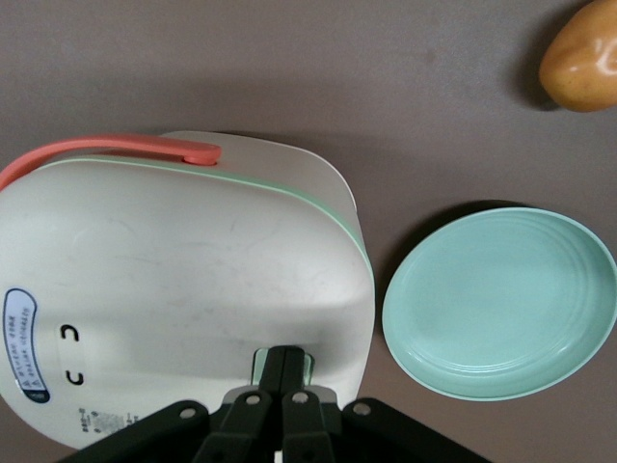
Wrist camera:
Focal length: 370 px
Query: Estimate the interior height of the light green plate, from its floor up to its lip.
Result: 1.8 centimeters.
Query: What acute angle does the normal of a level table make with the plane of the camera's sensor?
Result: 68 deg.
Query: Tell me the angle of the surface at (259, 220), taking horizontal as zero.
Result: 50 deg.
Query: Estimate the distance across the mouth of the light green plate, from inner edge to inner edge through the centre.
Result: 18.7 centimeters.
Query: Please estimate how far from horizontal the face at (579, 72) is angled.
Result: 30 deg.
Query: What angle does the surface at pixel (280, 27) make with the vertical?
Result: 90 deg.
